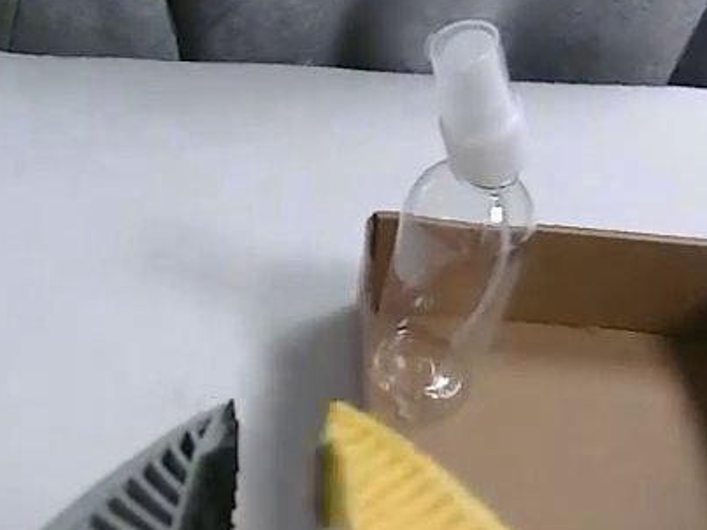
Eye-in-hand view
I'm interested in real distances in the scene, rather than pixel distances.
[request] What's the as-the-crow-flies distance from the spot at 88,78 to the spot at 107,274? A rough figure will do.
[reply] approx 148 mm
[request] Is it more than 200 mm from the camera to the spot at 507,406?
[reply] yes
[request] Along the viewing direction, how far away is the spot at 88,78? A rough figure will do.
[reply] Its depth is about 429 mm.
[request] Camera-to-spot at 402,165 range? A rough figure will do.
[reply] Approximately 403 mm.
